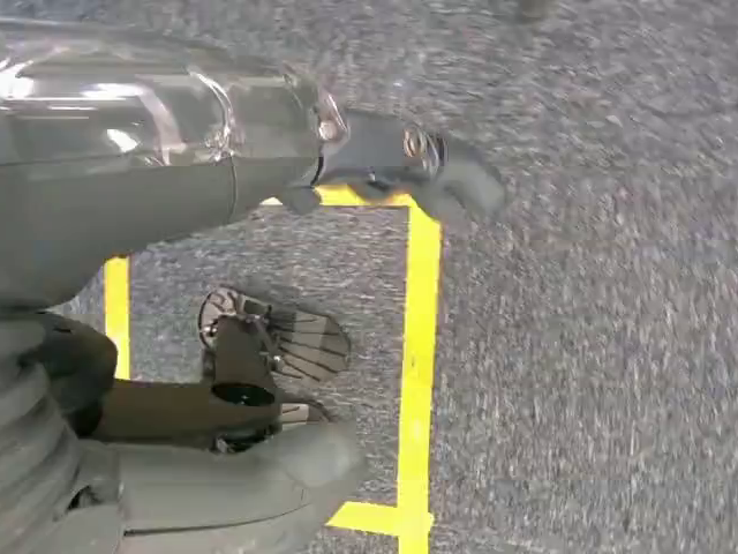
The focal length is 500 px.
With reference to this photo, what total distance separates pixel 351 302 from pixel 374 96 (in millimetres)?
240

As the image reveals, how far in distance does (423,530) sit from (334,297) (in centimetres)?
30.0

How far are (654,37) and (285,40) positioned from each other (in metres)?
0.412

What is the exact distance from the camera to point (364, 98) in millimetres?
568

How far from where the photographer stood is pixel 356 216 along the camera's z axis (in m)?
0.578

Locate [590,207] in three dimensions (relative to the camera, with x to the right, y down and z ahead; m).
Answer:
(0.249, -0.078, 0.540)

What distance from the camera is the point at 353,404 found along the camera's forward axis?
1.941ft

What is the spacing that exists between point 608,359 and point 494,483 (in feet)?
0.644

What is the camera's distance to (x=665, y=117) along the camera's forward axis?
52.4 cm

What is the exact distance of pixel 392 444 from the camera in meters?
0.588

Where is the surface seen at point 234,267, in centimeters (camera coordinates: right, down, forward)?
(-16.0, -1.2, 60.1)

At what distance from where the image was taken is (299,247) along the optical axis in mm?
589

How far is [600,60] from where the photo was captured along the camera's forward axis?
0.530 metres

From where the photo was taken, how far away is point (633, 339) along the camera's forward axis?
0.542 m

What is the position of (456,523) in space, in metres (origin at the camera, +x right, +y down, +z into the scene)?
(0.105, 0.295, 0.583)

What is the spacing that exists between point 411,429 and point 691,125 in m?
0.465

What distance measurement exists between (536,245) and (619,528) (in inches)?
13.55

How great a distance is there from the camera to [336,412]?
23.38 inches
